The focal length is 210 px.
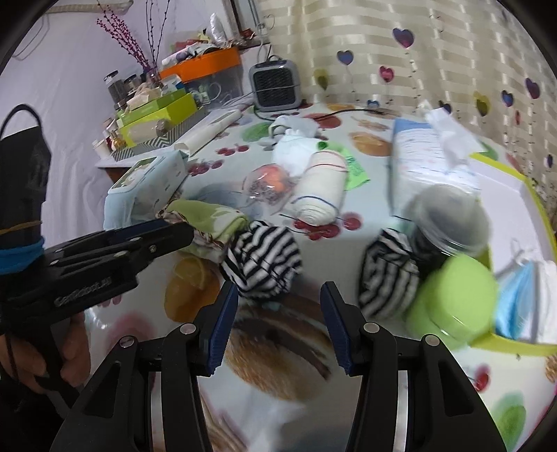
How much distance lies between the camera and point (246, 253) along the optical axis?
16.7cm

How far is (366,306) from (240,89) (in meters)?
0.844

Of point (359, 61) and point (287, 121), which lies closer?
point (287, 121)

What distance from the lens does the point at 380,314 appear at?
13.1 cm

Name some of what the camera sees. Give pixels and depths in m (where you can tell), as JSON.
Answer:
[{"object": "rolled white sock", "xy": [324, 195], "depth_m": 0.184}, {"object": "green-rimmed tray", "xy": [515, 181]}, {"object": "dark jar", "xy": [449, 223], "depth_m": 0.115}, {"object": "towel", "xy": [209, 223], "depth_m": 0.194}]

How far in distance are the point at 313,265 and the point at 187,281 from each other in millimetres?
125

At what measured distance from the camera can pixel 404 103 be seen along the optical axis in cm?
45.3

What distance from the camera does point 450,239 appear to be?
0.107m

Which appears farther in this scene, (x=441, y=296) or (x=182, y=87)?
(x=182, y=87)

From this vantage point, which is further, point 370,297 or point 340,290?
point 340,290

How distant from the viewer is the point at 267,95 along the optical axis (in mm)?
440

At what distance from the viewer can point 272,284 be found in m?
0.162

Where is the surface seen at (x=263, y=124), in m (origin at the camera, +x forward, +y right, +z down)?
(0.428, -0.029, -0.239)

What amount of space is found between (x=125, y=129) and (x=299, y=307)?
0.780 m

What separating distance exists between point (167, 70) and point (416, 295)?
894mm

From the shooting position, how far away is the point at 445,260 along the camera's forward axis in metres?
0.116

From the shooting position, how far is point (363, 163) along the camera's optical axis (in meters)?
0.269

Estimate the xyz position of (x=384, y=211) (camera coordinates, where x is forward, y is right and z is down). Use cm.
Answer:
(20.8, 11.5, -2.4)
